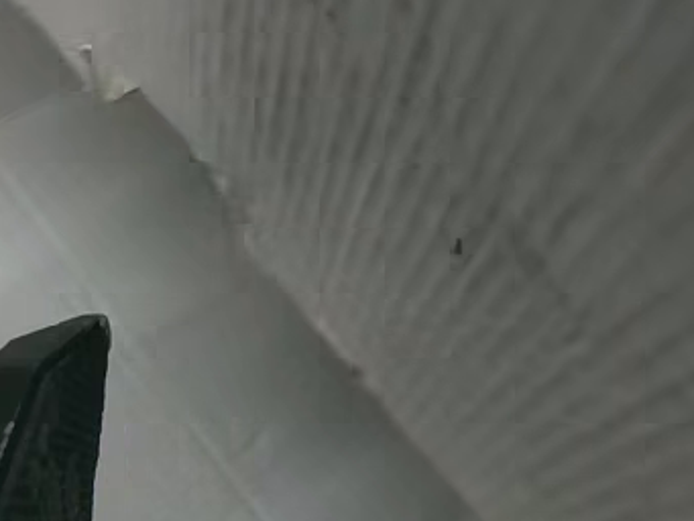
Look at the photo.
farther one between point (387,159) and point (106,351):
Point (106,351)
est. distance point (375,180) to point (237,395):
12.1 cm
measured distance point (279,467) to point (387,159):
12.2 cm
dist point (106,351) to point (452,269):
4.9 cm
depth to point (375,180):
6.8 cm
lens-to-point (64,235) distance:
19.0 cm
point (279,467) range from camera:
17.4 cm
